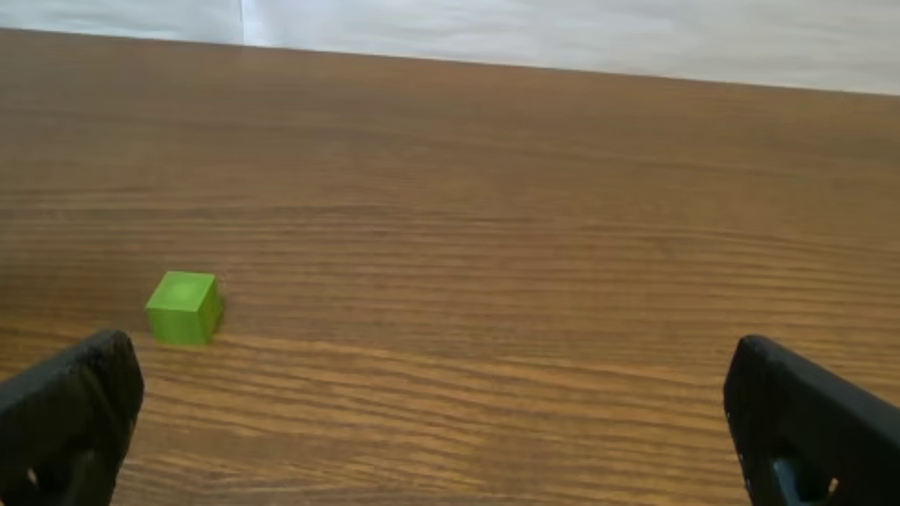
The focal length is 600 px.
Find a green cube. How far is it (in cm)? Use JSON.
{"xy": [186, 301], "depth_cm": 30.4}
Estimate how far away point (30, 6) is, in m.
0.634
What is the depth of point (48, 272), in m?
0.349
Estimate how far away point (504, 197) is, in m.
0.436
